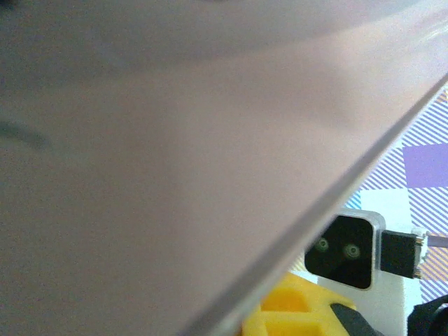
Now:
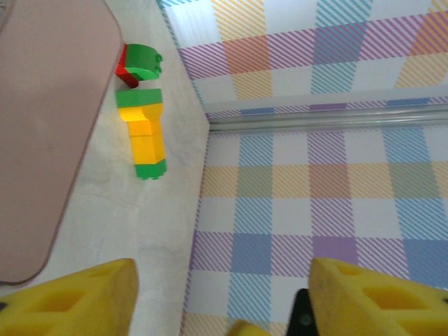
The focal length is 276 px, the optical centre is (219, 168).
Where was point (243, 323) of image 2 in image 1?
moved
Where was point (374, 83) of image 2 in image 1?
out of view
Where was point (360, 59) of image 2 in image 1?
out of view
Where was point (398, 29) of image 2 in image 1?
out of view
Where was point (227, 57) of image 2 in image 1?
out of view
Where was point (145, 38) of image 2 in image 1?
out of view
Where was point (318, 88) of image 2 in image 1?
out of view
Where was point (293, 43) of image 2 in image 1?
out of view
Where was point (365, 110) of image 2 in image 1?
out of view
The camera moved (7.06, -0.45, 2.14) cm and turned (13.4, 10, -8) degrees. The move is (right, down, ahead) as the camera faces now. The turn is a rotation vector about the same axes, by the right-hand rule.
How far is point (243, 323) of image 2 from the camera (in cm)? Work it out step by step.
Same point in image 1: it moved, so can't triangulate
Depth: about 11.4 cm
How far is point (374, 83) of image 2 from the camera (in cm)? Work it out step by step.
Same point in image 1: out of view, so can't triangulate
Depth: about 60.1 cm
